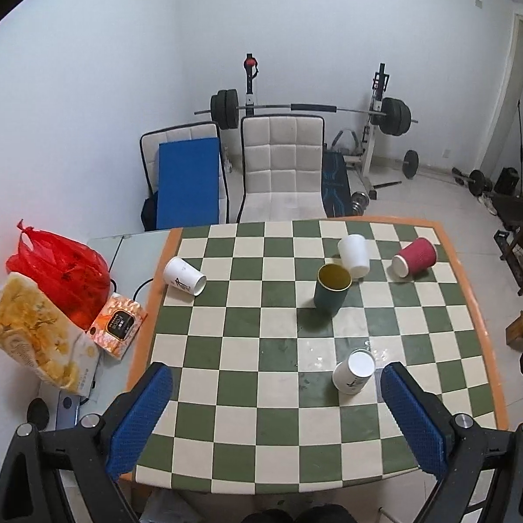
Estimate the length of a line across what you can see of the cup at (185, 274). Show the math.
True size ≈ 5.9 cm
Edge pixels: (177, 288), (191, 265)
Apparent size = √((191 − 177)² + (288 − 265)²) = 27 px
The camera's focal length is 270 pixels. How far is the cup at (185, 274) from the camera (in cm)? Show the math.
Distance = focal length × true size ÷ apparent size = 270 × 5.9 ÷ 27 = 59.0 cm
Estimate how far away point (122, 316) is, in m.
0.508
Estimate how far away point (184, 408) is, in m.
0.453
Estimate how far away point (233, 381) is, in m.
0.487
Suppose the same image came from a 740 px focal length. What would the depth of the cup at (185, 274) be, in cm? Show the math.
Distance = focal length × true size ÷ apparent size = 740 × 5.9 ÷ 27 = 161.7 cm
